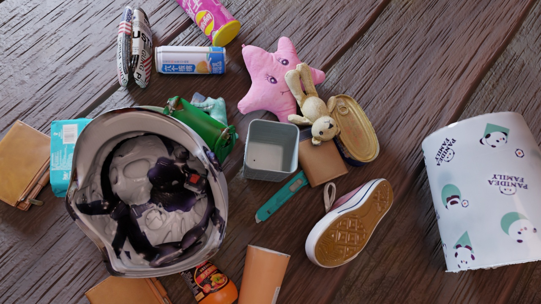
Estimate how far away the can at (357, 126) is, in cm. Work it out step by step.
Edges: (336, 95), (366, 163)
True size ≈ 15.1 cm
Size in the image = √((366 - 336)² + (163 - 95)²) = 74 px
Focal length ≈ 390 px
Distance from the camera = focal length · true size / size in the image = 390 · 15.1 / 74 = 79.6 cm
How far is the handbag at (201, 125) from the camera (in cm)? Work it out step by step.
Edges: (170, 98), (231, 151)
True size ≈ 14.0 cm
Size in the image = √((231 - 170)² + (151 - 98)²) = 81 px
Distance from the camera = focal length · true size / size in the image = 390 · 14.0 / 81 = 67.4 cm
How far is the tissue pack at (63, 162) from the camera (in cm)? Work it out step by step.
Edges: (82, 118), (55, 196)
True size ≈ 14.0 cm
Size in the image = √((82 - 55)² + (196 - 118)²) = 83 px
Distance from the camera = focal length · true size / size in the image = 390 · 14.0 / 83 = 65.8 cm
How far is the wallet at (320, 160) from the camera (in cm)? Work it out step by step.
Edges: (304, 128), (330, 180)
True size ≈ 11.6 cm
Size in the image = √((330 - 304)² + (180 - 128)²) = 58 px
Distance from the camera = focal length · true size / size in the image = 390 · 11.6 / 58 = 78.0 cm
